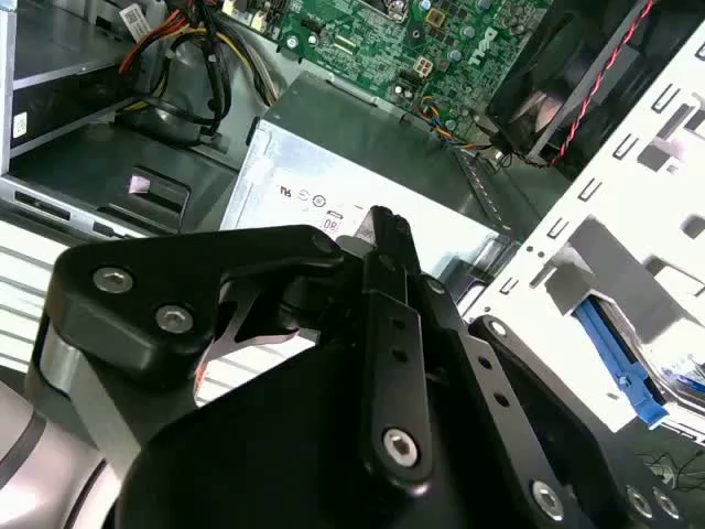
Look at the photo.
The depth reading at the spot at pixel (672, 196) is 36.9 cm.
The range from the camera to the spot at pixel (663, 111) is 17.5 cm.
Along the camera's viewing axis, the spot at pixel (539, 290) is 43.1 cm out.
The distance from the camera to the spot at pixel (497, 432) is 7.2 cm.
